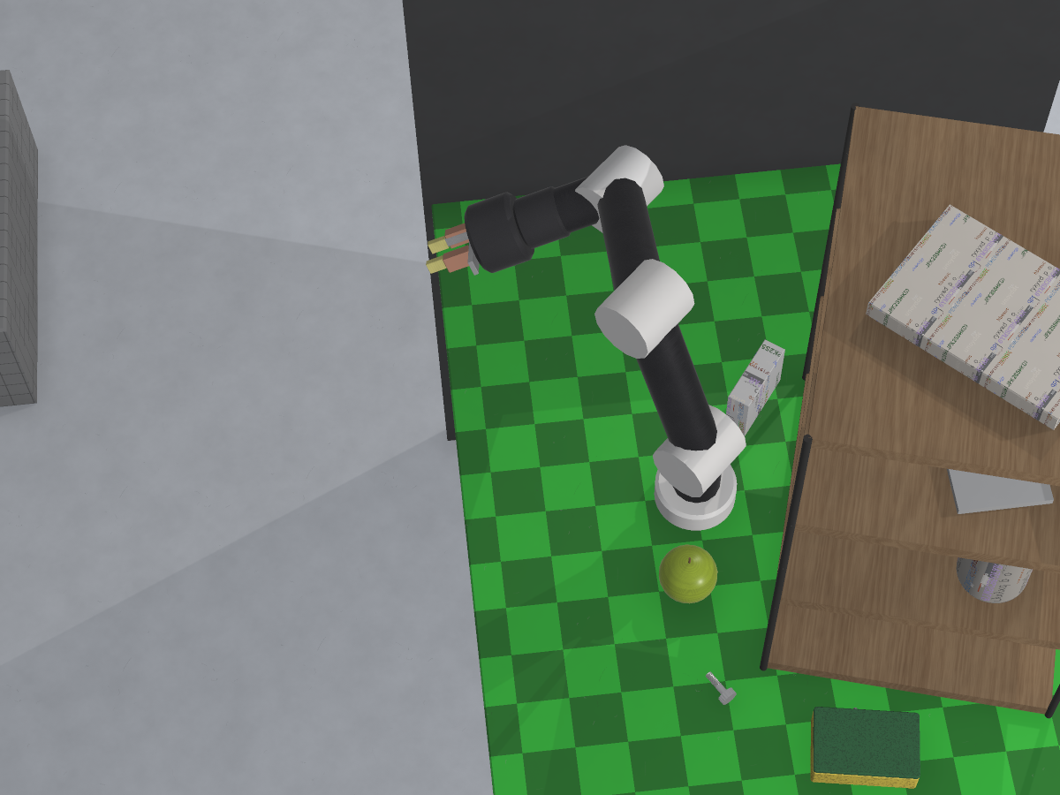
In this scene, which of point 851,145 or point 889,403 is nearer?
point 889,403

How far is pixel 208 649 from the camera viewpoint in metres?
3.12

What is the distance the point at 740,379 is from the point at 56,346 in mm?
1286

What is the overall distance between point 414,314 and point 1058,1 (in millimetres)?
1211

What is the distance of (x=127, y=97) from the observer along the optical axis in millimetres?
3611

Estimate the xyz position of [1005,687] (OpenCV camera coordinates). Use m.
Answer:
(0.519, 0.317, 2.400)

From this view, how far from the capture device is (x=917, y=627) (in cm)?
243.7

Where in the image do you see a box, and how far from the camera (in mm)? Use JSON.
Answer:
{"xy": [755, 385], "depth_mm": 2528}

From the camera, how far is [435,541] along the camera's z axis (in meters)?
3.20

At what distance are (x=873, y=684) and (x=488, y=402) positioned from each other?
1.834 feet

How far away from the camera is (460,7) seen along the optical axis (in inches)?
95.62

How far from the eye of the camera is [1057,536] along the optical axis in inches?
83.13

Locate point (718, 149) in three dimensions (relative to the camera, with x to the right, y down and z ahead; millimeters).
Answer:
(233, -306, 2715)

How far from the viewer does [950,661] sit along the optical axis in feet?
7.93

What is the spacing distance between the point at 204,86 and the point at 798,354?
54.58 inches

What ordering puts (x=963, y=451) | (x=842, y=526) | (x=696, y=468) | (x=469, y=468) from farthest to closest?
1. (x=469, y=468)
2. (x=696, y=468)
3. (x=842, y=526)
4. (x=963, y=451)

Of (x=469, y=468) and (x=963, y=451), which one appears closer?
(x=963, y=451)

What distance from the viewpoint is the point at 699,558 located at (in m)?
2.44

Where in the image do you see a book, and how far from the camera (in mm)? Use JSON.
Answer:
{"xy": [980, 311], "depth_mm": 2015}
